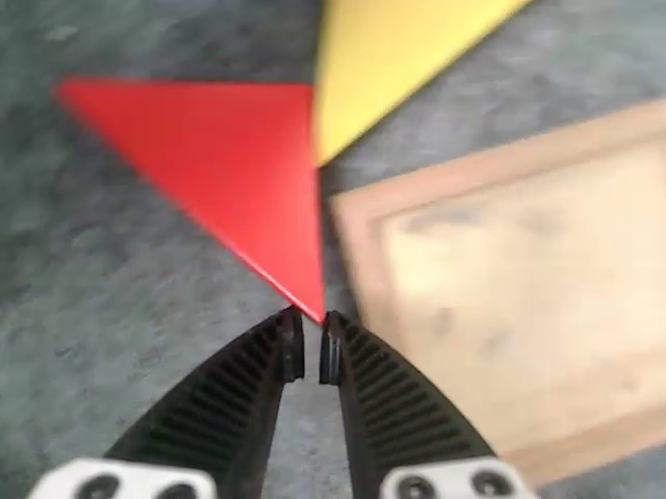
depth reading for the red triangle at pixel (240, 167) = 0.128 m
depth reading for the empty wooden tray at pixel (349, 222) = 0.140 m
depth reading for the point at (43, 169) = 0.135 m
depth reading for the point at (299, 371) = 0.119 m
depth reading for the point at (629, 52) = 0.148 m
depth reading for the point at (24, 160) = 0.134 m
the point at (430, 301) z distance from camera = 0.159 m
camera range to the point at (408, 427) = 0.087 m
